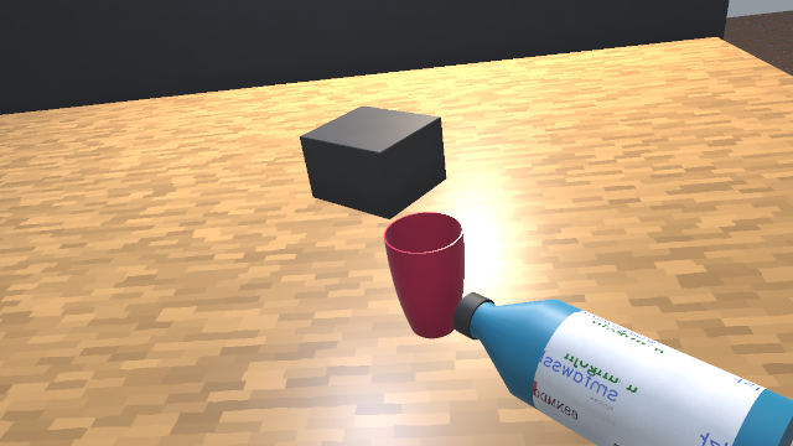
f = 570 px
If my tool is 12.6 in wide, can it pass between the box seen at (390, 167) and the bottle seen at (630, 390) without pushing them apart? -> no
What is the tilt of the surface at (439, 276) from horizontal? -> roughly 87°
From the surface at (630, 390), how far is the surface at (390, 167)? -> roughly 13.4 in
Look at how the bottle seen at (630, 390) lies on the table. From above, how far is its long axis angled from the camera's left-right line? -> roughly 46°
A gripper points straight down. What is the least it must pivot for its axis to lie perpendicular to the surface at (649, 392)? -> roughly 32°
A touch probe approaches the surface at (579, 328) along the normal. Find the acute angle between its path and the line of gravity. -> roughly 4°
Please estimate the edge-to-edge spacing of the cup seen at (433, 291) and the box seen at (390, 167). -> roughly 5.7 in
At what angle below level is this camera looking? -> roughly 30°
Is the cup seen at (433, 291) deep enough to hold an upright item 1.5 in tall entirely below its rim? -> yes
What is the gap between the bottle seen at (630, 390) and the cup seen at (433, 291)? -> roughly 0.5 in
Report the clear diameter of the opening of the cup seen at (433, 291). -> roughly 2.1 in
